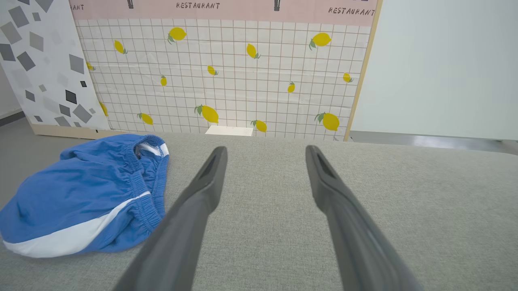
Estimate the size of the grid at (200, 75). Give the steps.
Real span ≈ 125.3 cm
Edge pixels: (90, 71), (357, 83)
Span in the image = √((357 - 90)² + (83 - 71)²) = 267 px
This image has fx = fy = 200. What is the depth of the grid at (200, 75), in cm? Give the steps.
Distance = focal length · real span / span in the image = 200 · 125.3 / 267 = 93.9 cm
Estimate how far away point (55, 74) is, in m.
0.96
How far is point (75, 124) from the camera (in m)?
1.11
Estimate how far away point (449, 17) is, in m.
0.84
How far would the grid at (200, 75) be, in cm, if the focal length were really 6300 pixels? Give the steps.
Distance = focal length · real span / span in the image = 6300 · 125.3 / 267 = 2956.5 cm
